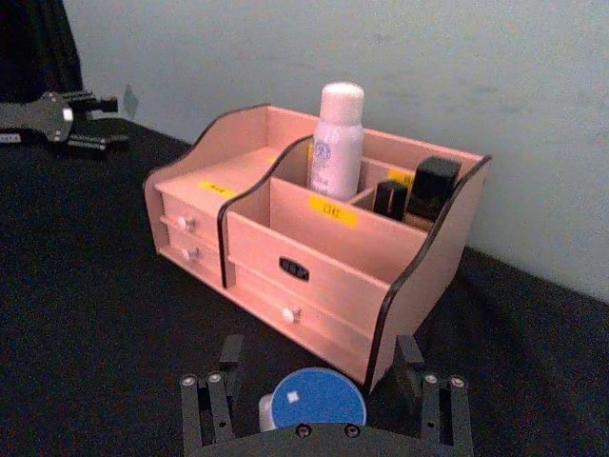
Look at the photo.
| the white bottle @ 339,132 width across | 0.041 m |
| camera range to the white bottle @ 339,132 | 0.312 m |
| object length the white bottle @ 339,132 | 0.097 m |
